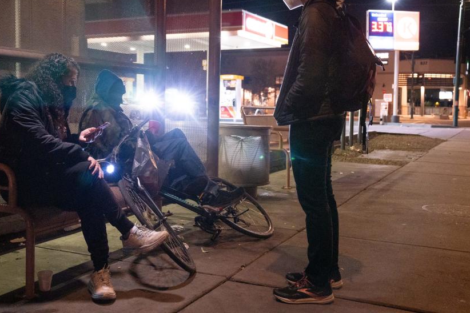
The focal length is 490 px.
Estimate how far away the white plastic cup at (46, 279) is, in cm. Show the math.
Edges: (45, 269), (45, 292)
Actual span ≈ 15.0 cm
Span in the image = 292 − 269 = 23 px
Distance = focal length × actual span / span in the image = 490 × 15.0 / 23 = 319.6 cm
